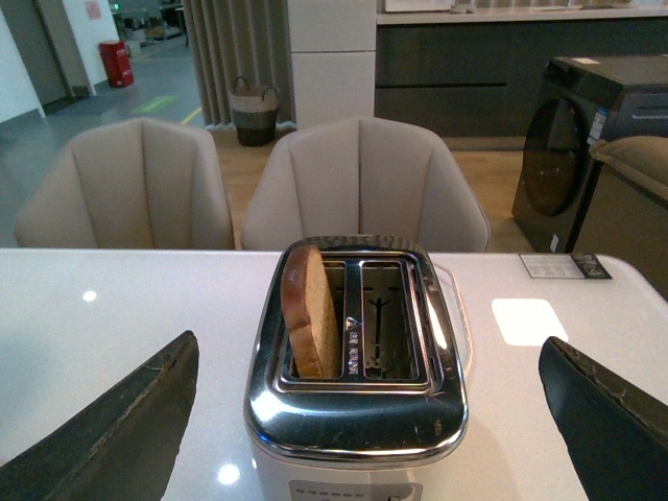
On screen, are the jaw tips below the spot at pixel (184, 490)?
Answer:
no
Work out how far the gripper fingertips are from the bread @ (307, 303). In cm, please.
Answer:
19.5
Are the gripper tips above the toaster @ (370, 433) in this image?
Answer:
yes
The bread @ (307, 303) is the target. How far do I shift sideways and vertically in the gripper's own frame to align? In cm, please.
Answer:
2.7 to the left, 10.7 down
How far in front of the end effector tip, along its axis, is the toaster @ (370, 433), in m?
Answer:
0.086
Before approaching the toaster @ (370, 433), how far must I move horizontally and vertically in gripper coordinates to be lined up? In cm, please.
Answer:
1.3 to the right, 14.7 down
